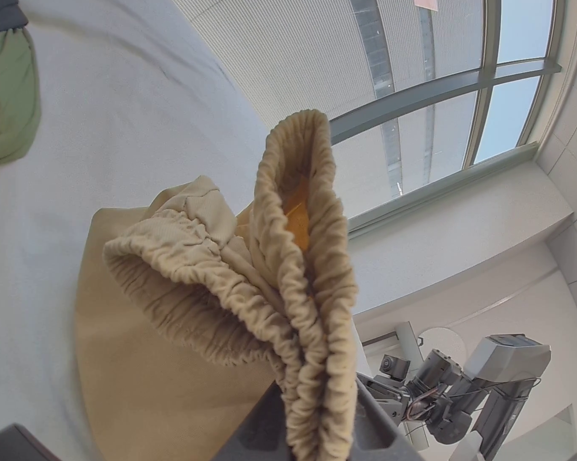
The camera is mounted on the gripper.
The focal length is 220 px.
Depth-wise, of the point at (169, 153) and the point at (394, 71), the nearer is the point at (169, 153).
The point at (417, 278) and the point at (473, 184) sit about 3.8 feet from each other.
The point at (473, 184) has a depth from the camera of 5.7 feet.
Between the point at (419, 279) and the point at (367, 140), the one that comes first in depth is the point at (367, 140).
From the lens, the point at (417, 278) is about 5.8 feet away.
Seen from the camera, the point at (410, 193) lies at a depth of 6.1 feet.
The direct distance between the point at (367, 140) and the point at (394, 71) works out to 1.6 feet.
